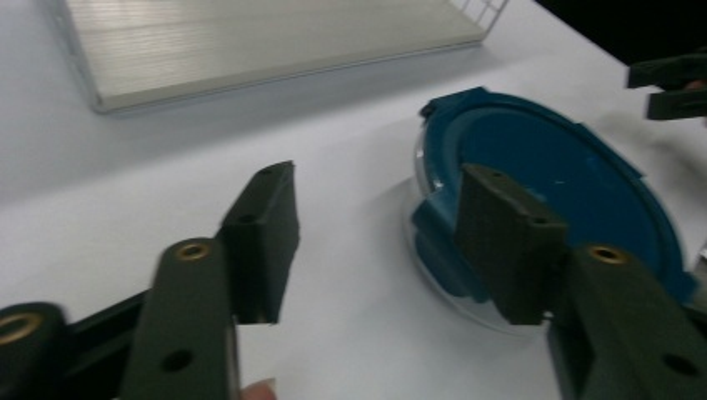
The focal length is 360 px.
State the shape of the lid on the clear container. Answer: The lid is round, with small tabs at its edge.
So how far is the spot at pixel (310, 320) from the container at (551, 167), in inches? Leave out the unit. Answer: 6
Using depth, how far is the spot at pixel (120, 84) from the spot at pixel (104, 219), in inches? Leave out the unit. Answer: 4
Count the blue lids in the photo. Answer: One.
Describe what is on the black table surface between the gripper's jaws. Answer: The table surface between the jaws is white, not black, and a container with a lid is by the right jaw.
